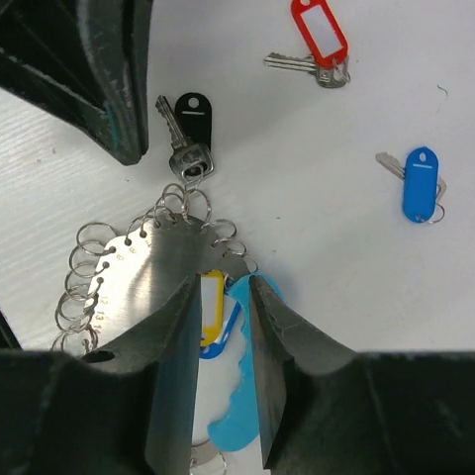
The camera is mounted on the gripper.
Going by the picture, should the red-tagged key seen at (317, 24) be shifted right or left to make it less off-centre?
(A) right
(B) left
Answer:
B
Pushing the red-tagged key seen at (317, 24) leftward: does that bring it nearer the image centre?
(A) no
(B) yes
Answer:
B
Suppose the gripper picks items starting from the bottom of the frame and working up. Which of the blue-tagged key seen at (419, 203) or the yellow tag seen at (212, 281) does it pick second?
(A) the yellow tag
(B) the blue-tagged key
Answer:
B
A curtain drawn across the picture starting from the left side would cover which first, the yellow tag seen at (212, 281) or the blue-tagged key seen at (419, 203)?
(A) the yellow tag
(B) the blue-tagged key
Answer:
A
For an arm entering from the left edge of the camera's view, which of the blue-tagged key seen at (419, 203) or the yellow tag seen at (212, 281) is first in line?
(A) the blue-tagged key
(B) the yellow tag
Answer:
B
